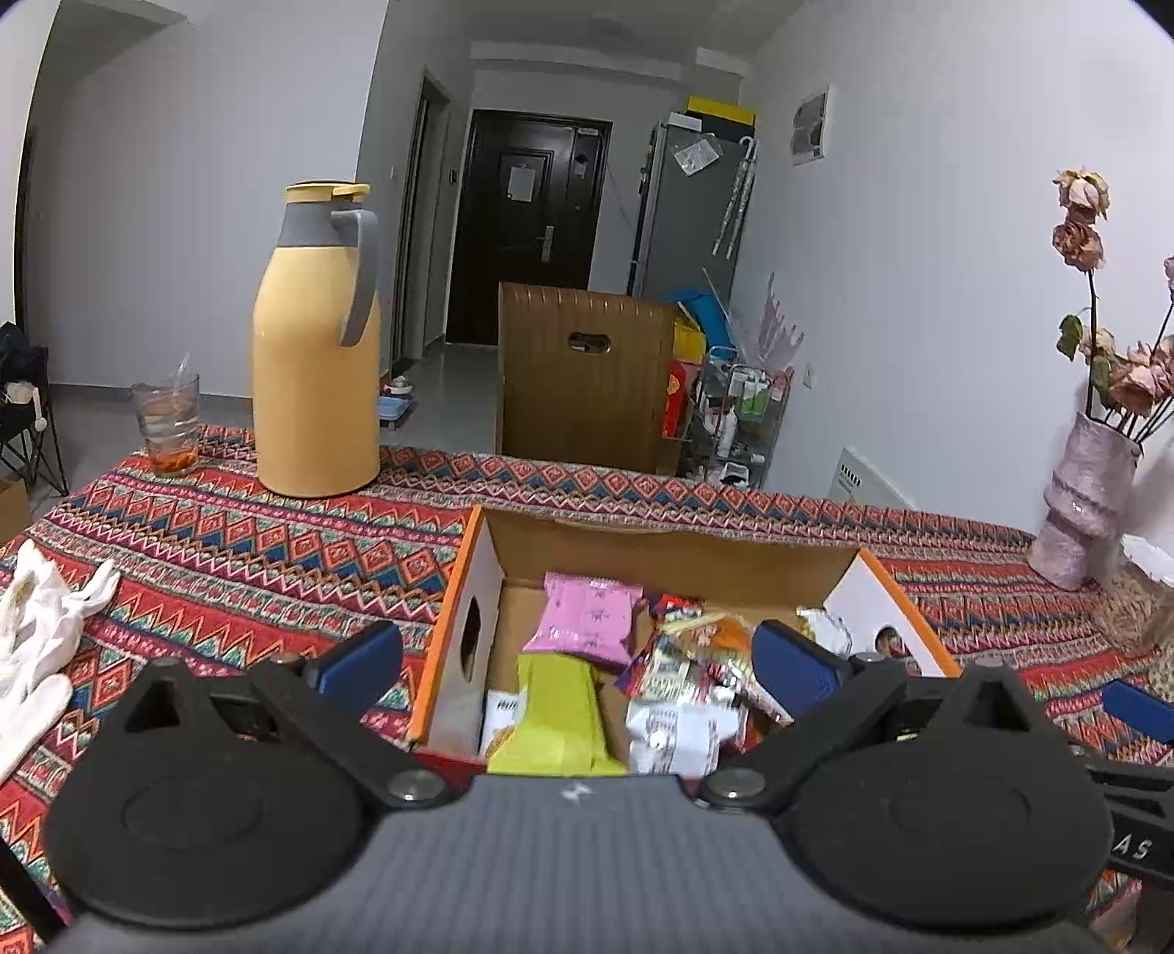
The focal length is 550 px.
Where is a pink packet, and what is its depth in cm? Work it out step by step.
Location: (588, 610)
Edges: (542, 611), (632, 628)
Size in pixels = √((632 - 542)² + (628 - 611)²) = 92 px
Real size ≈ 6.4 cm
Distance from the camera = focal length × real size / size in pixels = 550 × 6.4 / 92 = 38.3 cm
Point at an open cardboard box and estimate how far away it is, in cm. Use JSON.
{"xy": [661, 547], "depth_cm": 42.7}
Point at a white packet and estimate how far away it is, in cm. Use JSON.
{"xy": [672, 731], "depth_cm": 26.8}
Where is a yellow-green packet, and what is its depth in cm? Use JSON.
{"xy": [555, 716], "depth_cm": 23.2}
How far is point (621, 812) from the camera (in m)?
0.06
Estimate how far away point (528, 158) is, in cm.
405.9
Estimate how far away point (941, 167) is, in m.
1.02
